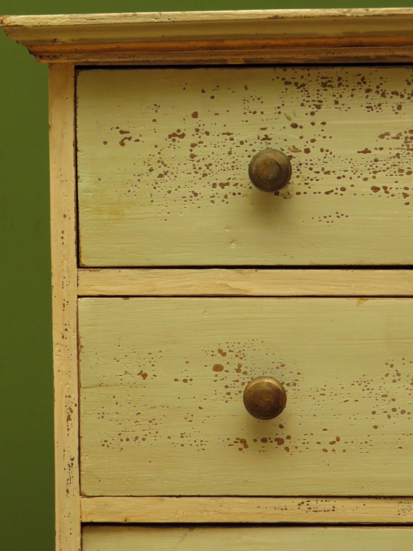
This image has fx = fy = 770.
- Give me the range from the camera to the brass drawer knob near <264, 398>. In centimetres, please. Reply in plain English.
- The camera is 56.2 centimeters from the brass drawer knob near <264, 398>.
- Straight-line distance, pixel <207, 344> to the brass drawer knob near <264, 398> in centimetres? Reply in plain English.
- It comes to 6.2 centimeters.
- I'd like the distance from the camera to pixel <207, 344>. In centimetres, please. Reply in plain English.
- That's 59.1 centimeters.
